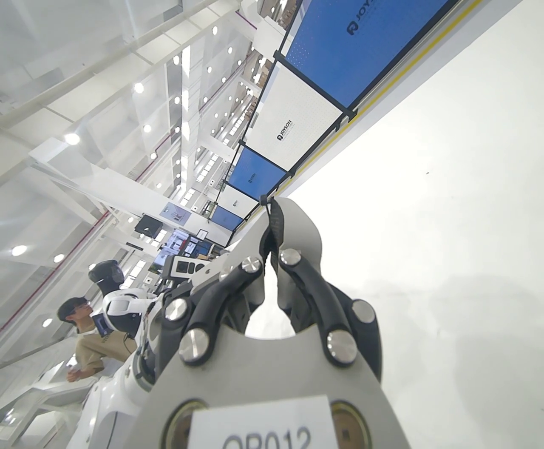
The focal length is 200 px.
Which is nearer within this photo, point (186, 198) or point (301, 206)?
point (301, 206)

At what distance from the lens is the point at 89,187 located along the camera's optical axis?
4308mm

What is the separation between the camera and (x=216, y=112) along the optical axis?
676.6 centimetres

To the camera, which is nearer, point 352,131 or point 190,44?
point 352,131

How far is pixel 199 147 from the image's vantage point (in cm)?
680.1

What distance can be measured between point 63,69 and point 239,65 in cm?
505.7

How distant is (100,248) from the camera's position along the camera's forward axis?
237.32 inches

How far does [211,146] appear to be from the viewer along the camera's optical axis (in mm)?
6732

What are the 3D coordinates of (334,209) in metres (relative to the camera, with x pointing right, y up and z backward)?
(0.120, 0.008, -0.392)

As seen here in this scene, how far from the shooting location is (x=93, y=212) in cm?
564.8

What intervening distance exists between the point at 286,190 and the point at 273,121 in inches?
38.53

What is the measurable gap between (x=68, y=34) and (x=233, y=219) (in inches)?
189.16

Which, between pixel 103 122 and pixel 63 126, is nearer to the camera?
pixel 63 126

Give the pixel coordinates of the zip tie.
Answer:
[264, 198]

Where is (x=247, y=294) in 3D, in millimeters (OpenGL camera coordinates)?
(-13, -40, -93)

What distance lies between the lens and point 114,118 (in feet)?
15.63

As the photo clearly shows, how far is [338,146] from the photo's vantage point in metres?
2.00

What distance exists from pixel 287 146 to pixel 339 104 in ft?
2.74
